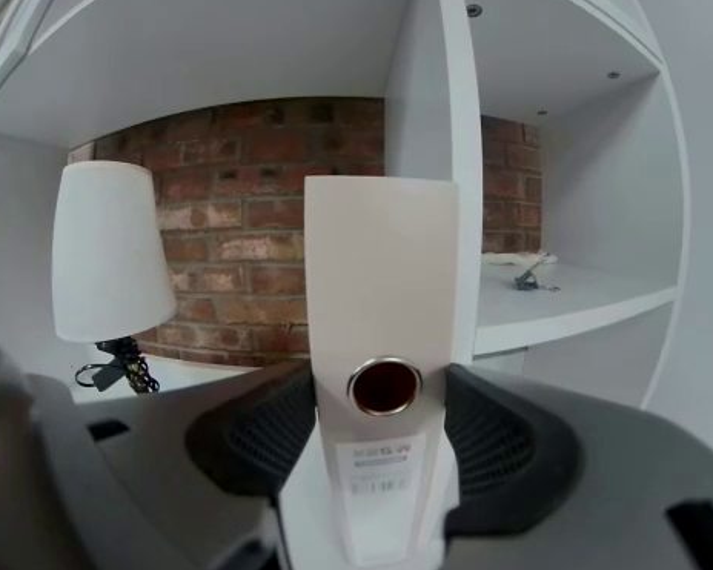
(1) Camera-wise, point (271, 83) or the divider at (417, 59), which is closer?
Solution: The nearer one is the divider at (417, 59).
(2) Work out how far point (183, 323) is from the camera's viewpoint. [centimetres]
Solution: Maybe 43.2 cm.
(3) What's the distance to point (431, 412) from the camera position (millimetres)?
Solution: 100 mm from the camera.
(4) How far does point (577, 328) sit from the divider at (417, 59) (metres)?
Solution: I get 0.205 m.
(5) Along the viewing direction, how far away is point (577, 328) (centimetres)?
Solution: Estimated at 10.5 cm.
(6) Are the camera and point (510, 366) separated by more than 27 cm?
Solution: yes
